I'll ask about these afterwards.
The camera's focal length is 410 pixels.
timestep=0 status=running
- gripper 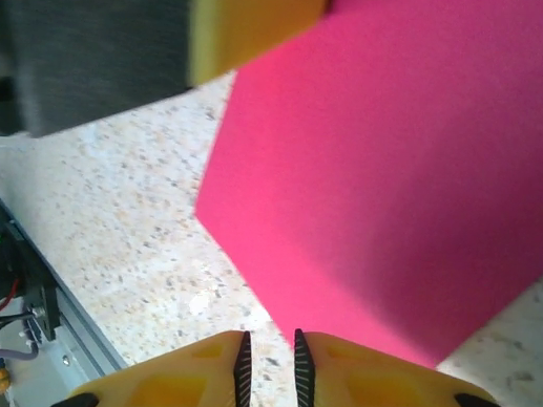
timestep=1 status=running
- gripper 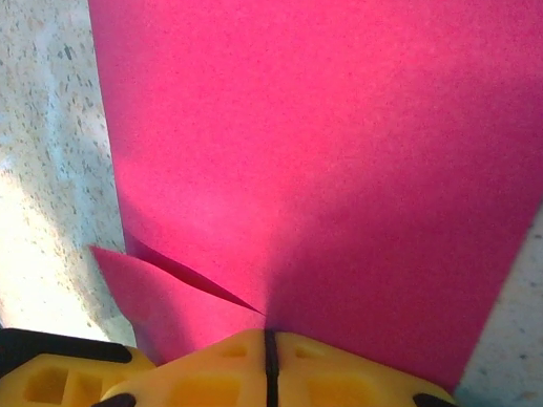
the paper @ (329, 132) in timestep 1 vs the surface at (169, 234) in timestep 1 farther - The surface at (169, 234) in timestep 1
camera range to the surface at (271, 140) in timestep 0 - 12 centimetres
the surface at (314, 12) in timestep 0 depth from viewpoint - 9 centimetres
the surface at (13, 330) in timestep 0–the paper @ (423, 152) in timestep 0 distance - 60 centimetres
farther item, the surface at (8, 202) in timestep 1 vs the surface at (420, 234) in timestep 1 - The surface at (8, 202) in timestep 1
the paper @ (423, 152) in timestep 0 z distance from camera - 9 centimetres
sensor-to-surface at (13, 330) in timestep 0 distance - 53 centimetres
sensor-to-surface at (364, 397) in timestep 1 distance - 7 centimetres
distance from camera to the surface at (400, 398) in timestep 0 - 7 centimetres
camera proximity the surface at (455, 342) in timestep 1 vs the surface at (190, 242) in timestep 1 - The surface at (455, 342) in timestep 1
